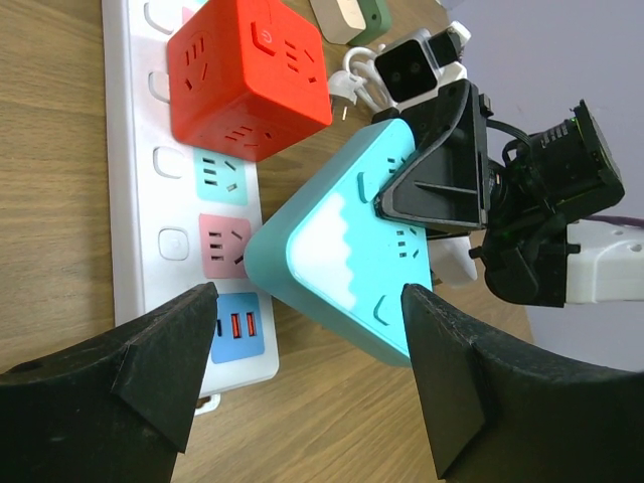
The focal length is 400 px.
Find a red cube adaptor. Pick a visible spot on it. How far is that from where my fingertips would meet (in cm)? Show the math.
Where the fingertips would meet: at (309, 290), depth: about 14.9 cm
Red cube adaptor: at (249, 91), depth: about 16.6 cm
Ahead = object depth - fingertip depth = 16.6 - 14.9 = 1.7 cm
Right of the fingertips: about -2.6 cm
Down from the fingertips: about -8.2 cm
Distance = sqrt(ahead^2 + right^2 + down^2) = sqrt(1.7^2 + (-2.6)^2 + (-8.2)^2) = 8.8 cm
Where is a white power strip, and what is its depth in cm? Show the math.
Position in the image: (179, 196)
Opposite edges: (111, 203), (257, 186)
Size in pixels = sqrt((257 - 111)^2 + (203 - 186)^2) = 147 px
Actual size: about 7.8 cm
Depth = focal length * actual size / size in pixels = 400 * 7.8 / 147 = 21.2 cm
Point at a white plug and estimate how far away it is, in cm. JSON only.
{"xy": [340, 19], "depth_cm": 38.2}
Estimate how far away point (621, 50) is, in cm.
66.1
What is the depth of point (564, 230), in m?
0.324
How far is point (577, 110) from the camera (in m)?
0.280
